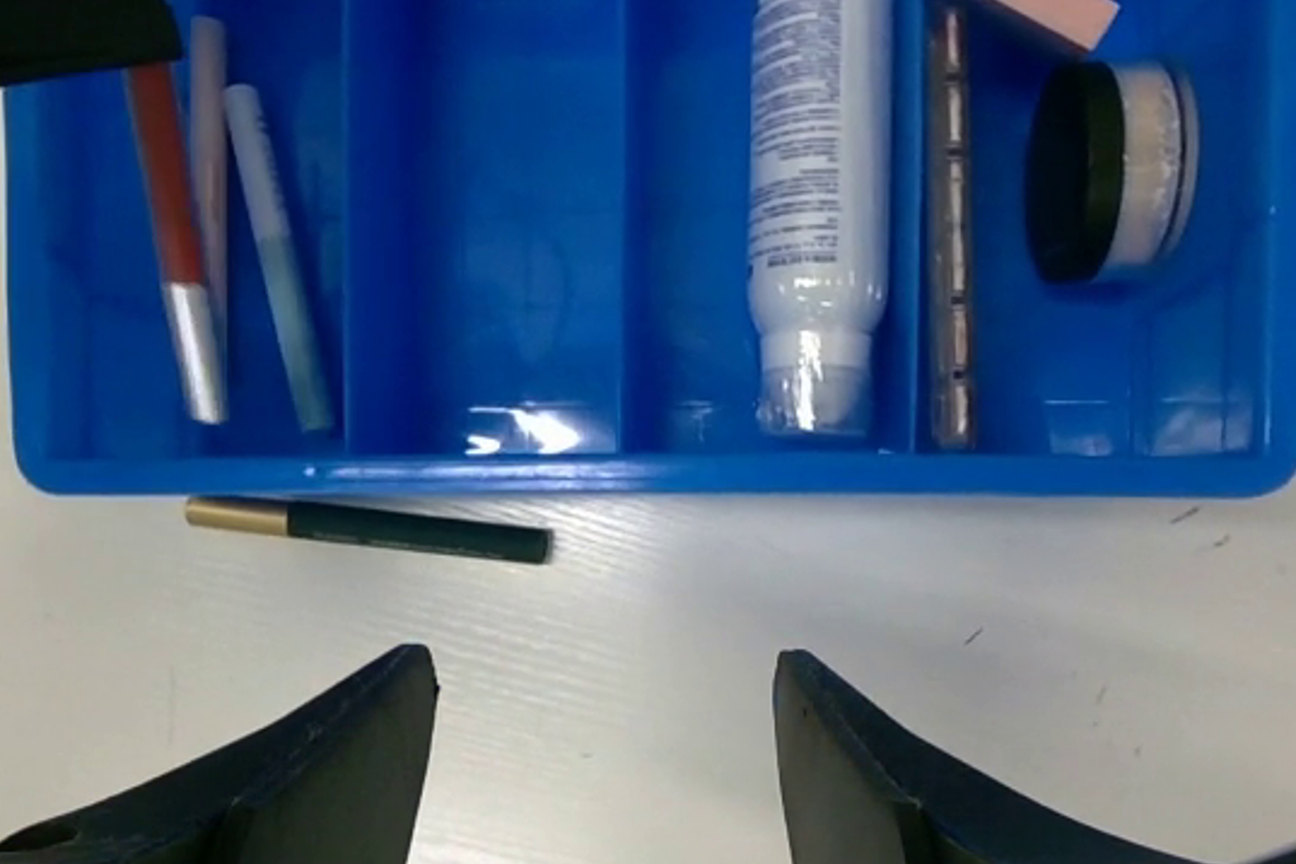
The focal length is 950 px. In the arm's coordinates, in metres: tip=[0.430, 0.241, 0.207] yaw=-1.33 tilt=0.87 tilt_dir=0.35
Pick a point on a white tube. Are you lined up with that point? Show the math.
White tube: at (821, 25)
Going straight down, the gripper lands at: (691, 599)
Gap right in the image ≈ 0.042 m
Gap up in the image ≈ 0.170 m
Image right, in the arm's axes = (cos(yaw), sin(yaw)) = (cos(-1.33), sin(-1.33)) = (0.238, -0.971)
Image up, in the arm's axes = (-sin(yaw), cos(yaw)) = (0.971, 0.238)
Move = gap right × image right + gap up × image up = 0.042 × (0.238, -0.971) + 0.170 × (0.971, 0.238) = (0.175, 0.000) m
Goal = tip + move = (0.430, 0.241) + (0.175, 0.000) = (0.605, 0.241) m
Length of the move = √(0.175² + 0.000²) = 0.175 m
Lined up (within 0.02 m)? 0.175 ≥ 0.02, so no
